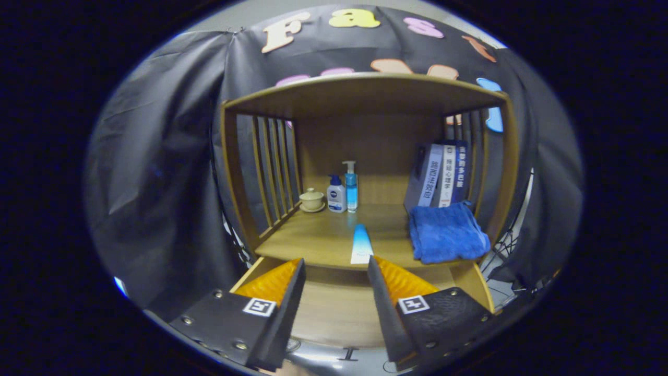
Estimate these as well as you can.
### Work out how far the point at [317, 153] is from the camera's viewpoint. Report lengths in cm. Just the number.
61.1

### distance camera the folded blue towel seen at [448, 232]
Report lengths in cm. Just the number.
29.1

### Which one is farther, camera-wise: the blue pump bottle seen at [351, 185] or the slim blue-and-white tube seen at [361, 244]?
blue pump bottle

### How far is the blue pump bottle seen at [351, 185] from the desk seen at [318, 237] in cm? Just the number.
22.1

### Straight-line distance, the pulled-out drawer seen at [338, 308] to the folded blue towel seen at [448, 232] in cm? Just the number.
30.3

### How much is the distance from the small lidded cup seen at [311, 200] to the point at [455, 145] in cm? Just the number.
47.6

